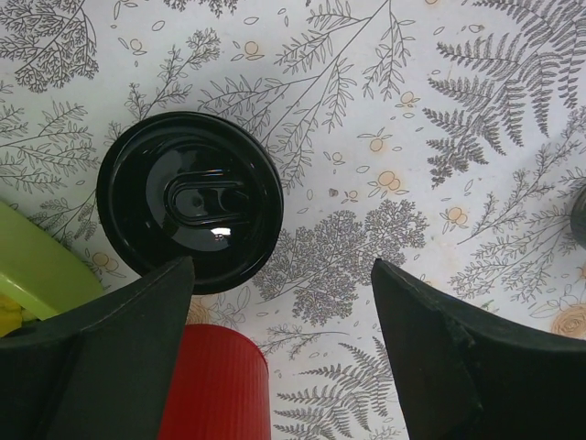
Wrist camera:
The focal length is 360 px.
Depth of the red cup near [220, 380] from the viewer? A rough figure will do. In camera coordinates, the red cup near [220, 380] has a depth of 23 cm.
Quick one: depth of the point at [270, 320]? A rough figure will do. The distance between the lens and the point at [270, 320] is 28 cm.
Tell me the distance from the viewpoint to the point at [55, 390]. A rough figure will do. In this image, the depth of the point at [55, 390] is roughly 6 cm.
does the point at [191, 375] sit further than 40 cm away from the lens no
